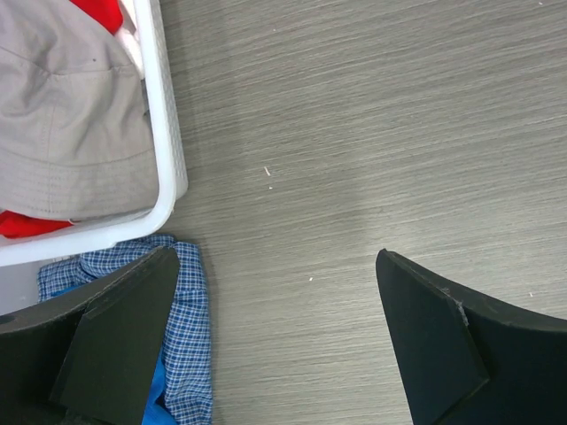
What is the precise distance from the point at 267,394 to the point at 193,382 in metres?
0.077

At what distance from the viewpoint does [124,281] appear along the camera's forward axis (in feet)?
0.339

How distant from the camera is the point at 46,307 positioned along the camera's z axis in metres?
0.084

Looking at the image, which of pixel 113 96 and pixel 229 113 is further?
pixel 229 113

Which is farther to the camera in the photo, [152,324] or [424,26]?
[424,26]

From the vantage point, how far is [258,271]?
36.4 cm

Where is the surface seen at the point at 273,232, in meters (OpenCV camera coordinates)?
(-0.011, 0.019, 0.361)

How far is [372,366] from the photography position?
0.345m

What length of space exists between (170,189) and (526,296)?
330mm

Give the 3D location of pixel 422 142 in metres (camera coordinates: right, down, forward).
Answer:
(0.133, -0.069, 0.334)

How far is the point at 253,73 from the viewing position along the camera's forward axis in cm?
36.3

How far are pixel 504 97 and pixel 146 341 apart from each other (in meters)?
0.357

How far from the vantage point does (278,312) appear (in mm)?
361

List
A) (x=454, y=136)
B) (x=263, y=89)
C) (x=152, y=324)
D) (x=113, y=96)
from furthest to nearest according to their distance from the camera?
(x=263, y=89) → (x=454, y=136) → (x=113, y=96) → (x=152, y=324)

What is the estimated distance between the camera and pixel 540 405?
61 mm

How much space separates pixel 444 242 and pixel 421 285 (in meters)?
0.253

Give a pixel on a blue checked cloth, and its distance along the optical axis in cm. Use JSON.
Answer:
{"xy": [190, 328], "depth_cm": 33.5}

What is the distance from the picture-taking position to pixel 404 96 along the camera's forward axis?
33.6cm
